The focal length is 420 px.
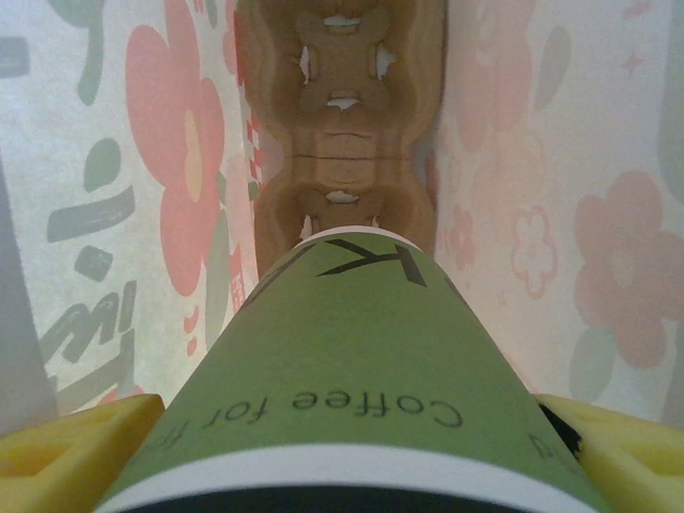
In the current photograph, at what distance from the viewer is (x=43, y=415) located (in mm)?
87

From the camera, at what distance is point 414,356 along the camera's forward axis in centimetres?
6.5

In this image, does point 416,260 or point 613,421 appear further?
point 416,260

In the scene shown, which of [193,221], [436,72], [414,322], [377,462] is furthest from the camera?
[436,72]

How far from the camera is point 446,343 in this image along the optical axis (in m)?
0.070

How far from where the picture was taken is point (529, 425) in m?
0.059

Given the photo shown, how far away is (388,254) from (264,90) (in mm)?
169

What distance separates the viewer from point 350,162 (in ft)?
0.784

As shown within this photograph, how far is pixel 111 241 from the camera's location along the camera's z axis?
0.108 m

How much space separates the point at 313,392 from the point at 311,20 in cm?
22.9

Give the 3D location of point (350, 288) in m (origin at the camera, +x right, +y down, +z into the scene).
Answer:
(0.002, 0.006, 0.081)

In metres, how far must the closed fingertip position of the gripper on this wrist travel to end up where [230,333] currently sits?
0.033

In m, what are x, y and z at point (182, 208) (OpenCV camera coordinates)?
(-0.057, -0.018, 0.153)

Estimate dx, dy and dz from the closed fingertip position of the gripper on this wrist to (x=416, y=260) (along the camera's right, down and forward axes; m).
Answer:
(0.017, -0.035, 0.006)

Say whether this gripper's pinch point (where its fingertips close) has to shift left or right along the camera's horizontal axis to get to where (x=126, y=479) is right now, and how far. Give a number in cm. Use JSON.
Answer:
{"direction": "left", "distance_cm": 2.9}

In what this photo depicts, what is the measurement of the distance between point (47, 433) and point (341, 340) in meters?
0.055

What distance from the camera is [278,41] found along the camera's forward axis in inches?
8.77

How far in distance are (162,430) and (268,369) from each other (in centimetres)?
1.7

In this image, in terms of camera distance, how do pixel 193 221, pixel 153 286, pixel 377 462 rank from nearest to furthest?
pixel 377 462 → pixel 153 286 → pixel 193 221

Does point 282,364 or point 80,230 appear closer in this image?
point 282,364

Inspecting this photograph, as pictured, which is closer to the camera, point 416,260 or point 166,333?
point 416,260

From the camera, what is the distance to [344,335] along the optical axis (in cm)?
6.8

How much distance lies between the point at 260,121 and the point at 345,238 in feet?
0.518

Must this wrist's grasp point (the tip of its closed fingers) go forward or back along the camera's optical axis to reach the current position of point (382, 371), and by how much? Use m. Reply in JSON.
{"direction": "back", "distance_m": 0.032}

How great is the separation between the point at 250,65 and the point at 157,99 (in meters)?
0.103

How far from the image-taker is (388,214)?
0.827 ft

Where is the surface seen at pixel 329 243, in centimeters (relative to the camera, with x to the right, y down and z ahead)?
(-0.2, -0.4, 10.2)
